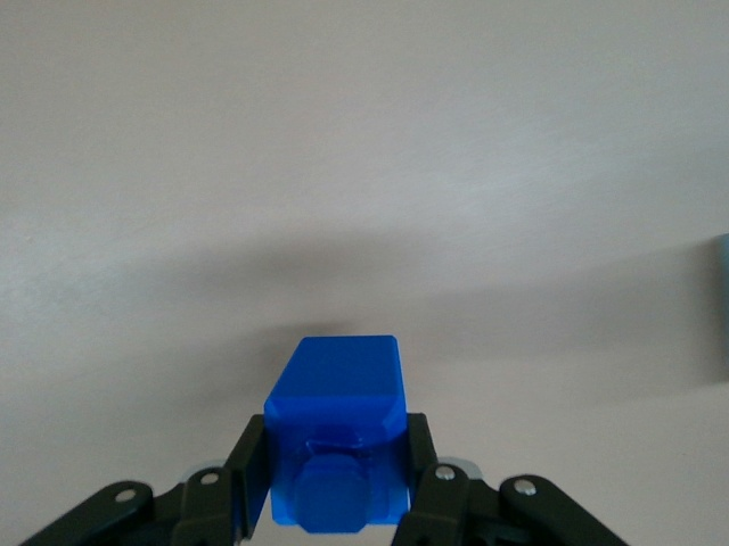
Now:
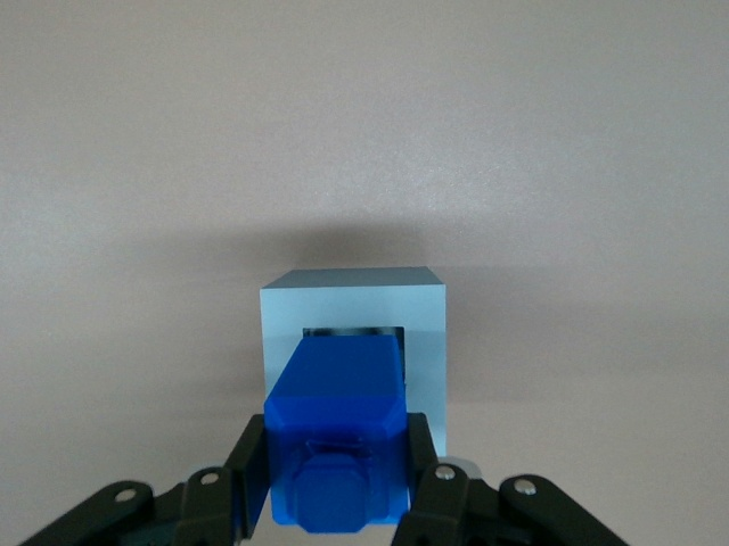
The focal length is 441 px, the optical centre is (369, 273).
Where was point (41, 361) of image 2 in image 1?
[452, 365]
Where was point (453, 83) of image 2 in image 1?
out of view
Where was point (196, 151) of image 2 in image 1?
[606, 136]
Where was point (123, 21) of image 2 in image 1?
[529, 15]
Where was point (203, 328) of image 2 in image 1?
[617, 311]
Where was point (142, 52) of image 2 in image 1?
[549, 44]
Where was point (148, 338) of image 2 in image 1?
[561, 328]
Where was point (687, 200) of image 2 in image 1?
out of view
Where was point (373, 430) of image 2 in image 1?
moved
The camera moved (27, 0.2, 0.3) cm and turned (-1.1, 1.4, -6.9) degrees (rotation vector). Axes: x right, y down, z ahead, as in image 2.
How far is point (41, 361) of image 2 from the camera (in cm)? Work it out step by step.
In image 1: (452, 365)
Lens distortion: small
Corrected for the turn = (452, 365) rotated by (1.1, -1.4, 6.9) degrees = (430, 364)
Parallax in x = 430 - 41 = 389 px
Pixels from centre = 430 - 369 = 61 px
Depth = (focal length * move right - pixels from centre * move ahead) / parallax = (441 * 27 - 61 * 0.3) / 389 = (11907 - 18.3) / 389 = 11888.7 / 389 = 30.6 cm
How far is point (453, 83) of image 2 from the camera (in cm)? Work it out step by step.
In image 1: out of view, so can't triangulate
Estimated depth ~ 27.6 cm
